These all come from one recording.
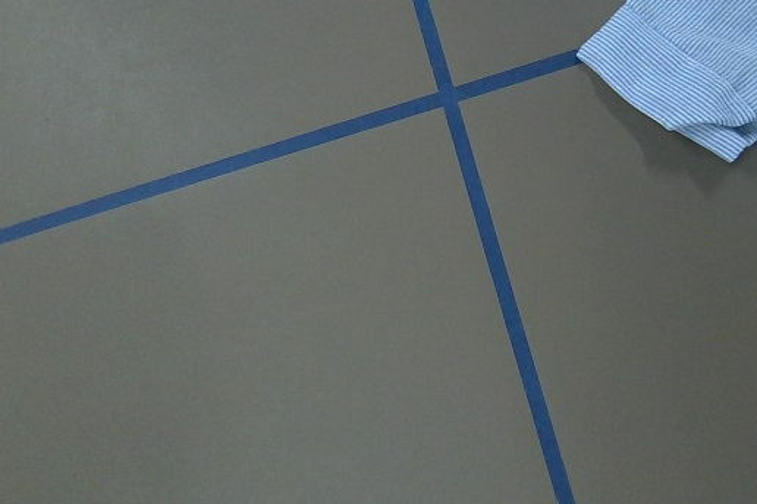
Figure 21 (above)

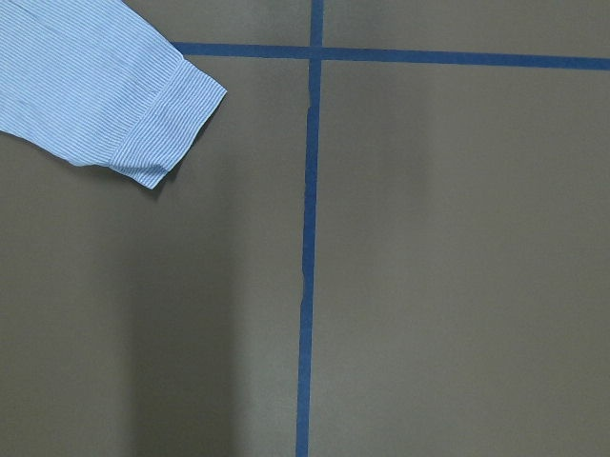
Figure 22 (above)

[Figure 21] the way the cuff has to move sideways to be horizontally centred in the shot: left.
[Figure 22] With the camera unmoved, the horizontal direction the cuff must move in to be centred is right.
